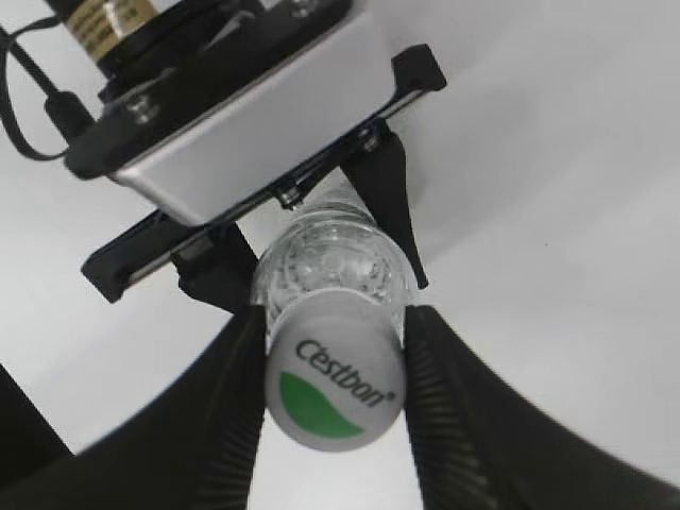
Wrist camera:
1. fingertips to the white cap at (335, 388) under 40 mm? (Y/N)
Y
